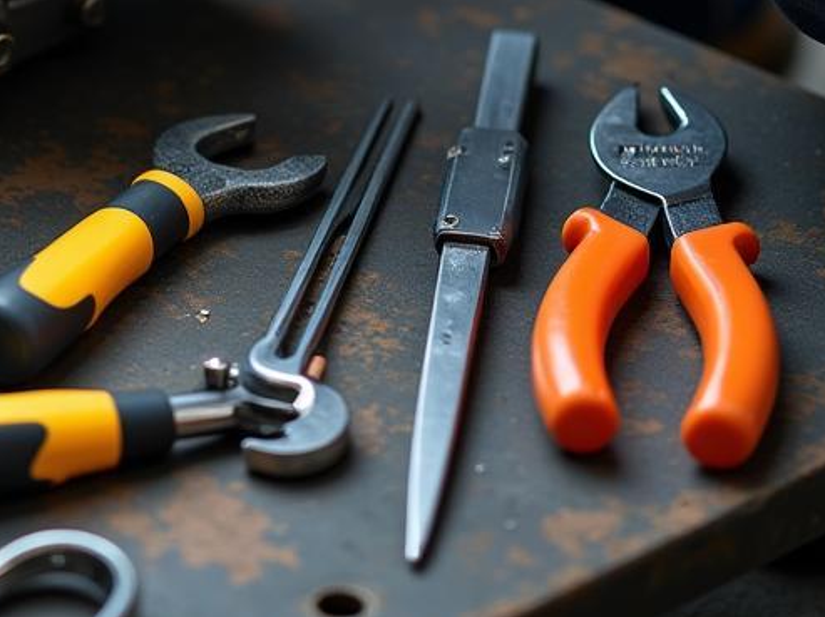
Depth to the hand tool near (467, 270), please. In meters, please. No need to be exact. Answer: 1.3 m
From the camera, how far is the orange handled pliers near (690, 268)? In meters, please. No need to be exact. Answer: 1.3 m
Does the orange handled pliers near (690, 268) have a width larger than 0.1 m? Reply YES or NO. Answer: NO
